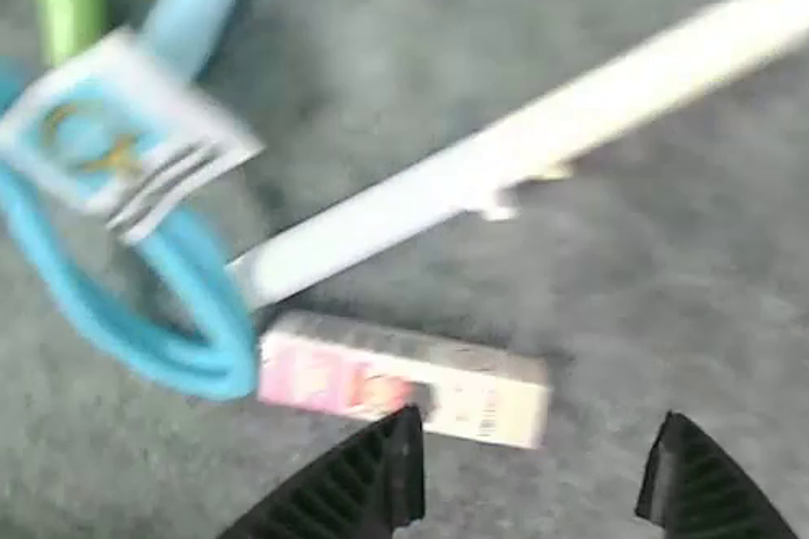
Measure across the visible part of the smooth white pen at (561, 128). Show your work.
Physical size ≈ 1.2 cm
Edge pixels: (544, 97), (575, 155)
Size in pixels = √((575 − 544)² + (155 − 97)²) = 66 px
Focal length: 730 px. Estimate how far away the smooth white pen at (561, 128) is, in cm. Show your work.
Depth = focal length × physical size / size in pixels = 730 × 1.2 / 66 = 13.3 cm
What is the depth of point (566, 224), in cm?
15.2
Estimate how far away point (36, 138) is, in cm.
11.9
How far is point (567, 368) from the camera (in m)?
0.165
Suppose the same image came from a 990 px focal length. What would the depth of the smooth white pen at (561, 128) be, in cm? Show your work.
Depth = focal length × physical size / size in pixels = 990 × 1.2 / 66 = 18.0 cm
